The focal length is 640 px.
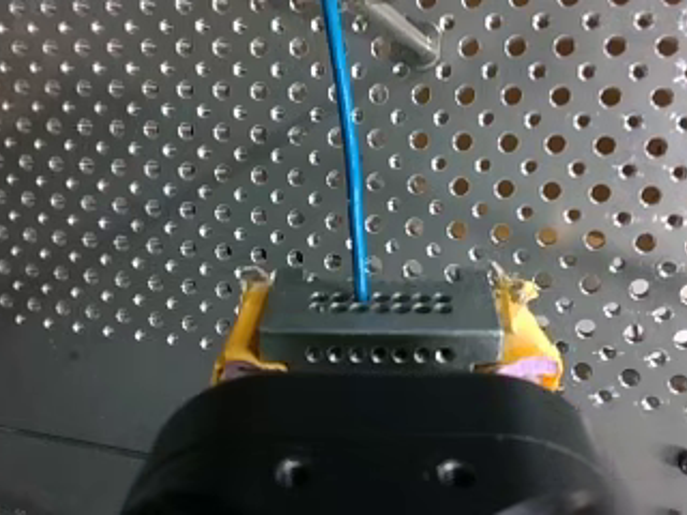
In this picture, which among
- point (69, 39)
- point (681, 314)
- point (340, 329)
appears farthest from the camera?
point (69, 39)

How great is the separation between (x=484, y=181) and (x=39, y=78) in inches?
10.20

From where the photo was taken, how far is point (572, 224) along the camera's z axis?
29.3 cm

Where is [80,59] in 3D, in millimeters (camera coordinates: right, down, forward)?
(-145, -110, 372)

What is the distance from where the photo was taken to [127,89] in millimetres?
364

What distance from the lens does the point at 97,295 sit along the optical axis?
1.288ft

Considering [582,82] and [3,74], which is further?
[3,74]

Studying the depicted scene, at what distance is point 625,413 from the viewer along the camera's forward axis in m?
0.30

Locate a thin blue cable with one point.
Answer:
(351, 138)

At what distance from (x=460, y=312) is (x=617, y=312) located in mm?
210

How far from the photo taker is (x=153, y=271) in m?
0.38

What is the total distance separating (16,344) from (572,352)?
1.099 ft

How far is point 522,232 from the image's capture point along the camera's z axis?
301 millimetres

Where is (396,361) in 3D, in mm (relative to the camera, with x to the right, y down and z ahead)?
(9, 18, 111)

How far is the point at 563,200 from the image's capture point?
293 millimetres

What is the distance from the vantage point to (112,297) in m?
0.39

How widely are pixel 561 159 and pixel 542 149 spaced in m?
0.01
